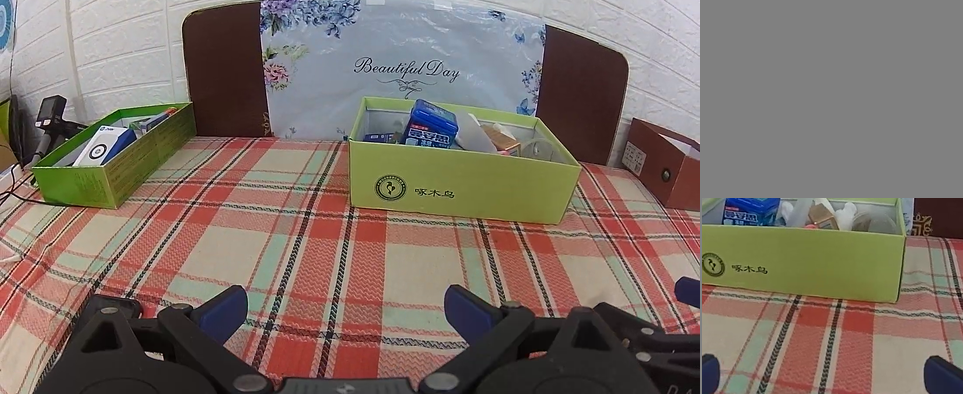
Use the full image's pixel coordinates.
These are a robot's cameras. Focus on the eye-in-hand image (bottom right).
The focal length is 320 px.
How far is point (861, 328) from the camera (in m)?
0.328
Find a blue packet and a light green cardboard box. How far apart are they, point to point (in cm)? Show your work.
Blue packet: at (751, 207), depth ≈ 35.4 cm
Light green cardboard box: at (792, 269), depth ≈ 36.2 cm
Difference in the image plane ≈ 8.6 cm
Depth difference = 36.2 - 35.4 = 0.8 cm
Straight-line distance = √(difference in the image plane² + depth difference²) = √(8.6² + 0.8²) = 8.6 cm
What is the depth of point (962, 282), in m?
0.401
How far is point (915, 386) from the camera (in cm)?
25.8
